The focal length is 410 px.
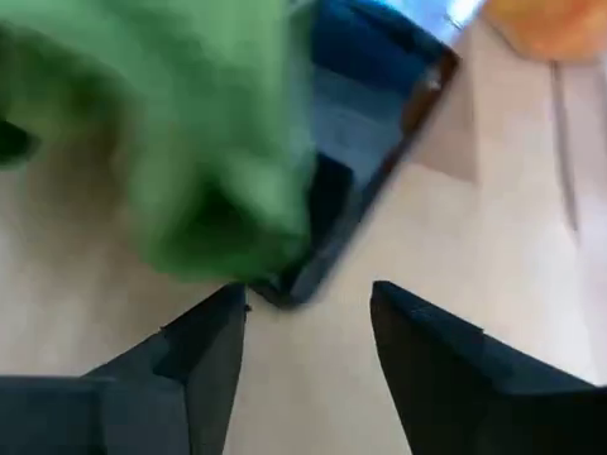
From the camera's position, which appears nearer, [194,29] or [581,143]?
[194,29]

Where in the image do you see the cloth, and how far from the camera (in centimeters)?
(157, 140), 8.1 centimeters

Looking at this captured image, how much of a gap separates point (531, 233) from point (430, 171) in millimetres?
51

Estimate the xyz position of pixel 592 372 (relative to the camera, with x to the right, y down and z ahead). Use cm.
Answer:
(10.9, 5.5, 16.1)

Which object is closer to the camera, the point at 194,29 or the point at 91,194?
the point at 194,29

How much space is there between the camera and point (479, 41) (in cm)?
23.4

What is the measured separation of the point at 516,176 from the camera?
19.3 centimetres

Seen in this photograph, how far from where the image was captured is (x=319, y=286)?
134 mm

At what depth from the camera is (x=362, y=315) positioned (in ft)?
0.45

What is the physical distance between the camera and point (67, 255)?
114 millimetres

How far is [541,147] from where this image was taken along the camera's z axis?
0.21 metres

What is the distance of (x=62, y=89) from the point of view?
0.09 meters

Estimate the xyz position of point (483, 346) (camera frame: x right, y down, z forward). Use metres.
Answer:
(0.030, 0.020, 0.071)

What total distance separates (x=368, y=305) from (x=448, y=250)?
1.72 inches

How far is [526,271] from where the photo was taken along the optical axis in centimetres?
17.1

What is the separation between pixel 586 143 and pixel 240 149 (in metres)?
0.21

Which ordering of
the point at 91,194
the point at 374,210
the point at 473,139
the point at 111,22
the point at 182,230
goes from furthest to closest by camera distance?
1. the point at 473,139
2. the point at 374,210
3. the point at 91,194
4. the point at 182,230
5. the point at 111,22

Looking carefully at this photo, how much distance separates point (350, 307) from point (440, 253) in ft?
0.15
